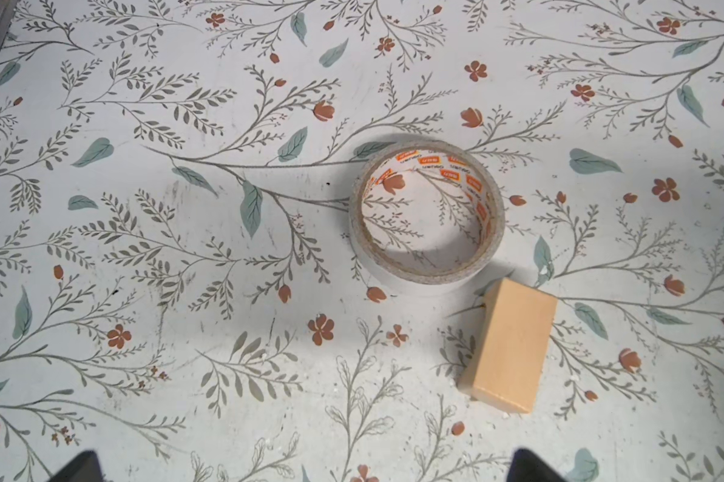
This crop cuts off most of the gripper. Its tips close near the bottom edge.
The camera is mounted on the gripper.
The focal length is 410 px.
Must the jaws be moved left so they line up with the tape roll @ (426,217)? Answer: No
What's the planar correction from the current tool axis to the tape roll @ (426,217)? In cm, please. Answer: right by 8; down by 2
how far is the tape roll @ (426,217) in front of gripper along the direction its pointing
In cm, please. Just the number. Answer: 19
